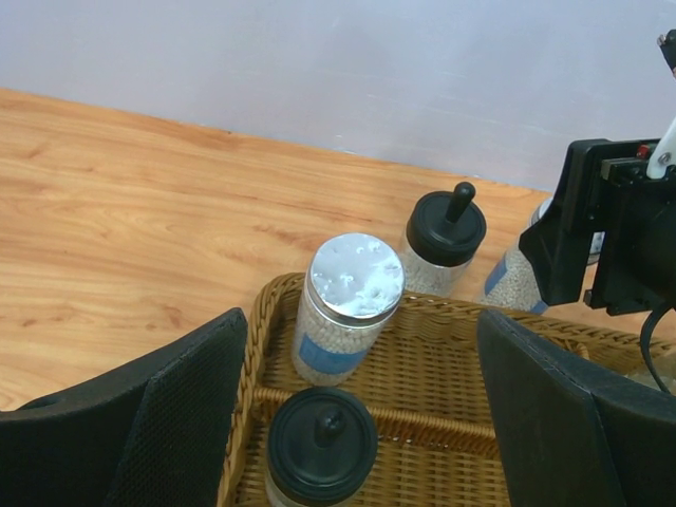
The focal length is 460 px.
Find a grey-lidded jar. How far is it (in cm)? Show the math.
Location: (353, 289)
Opposite edges: (302, 294), (383, 326)
Size in the image = sqrt((383 - 302)^2 + (326 - 294)^2) = 87 px
Actual size: about 5.1 cm
Depth = focal length * actual size / size in the image = 460 * 5.1 / 87 = 27.0 cm
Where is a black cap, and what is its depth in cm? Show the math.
Location: (446, 224)
Opposite edges: (408, 241), (483, 215)
Size in the image = sqrt((483 - 408)^2 + (241 - 215)^2) = 79 px
Actual size: about 6.6 cm
Depth = focal length * actual size / size in the image = 460 * 6.6 / 79 = 38.4 cm
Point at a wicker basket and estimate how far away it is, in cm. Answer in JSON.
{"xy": [415, 382], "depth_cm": 39.6}
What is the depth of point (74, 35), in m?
0.450
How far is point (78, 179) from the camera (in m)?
0.461
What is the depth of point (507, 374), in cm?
11.9
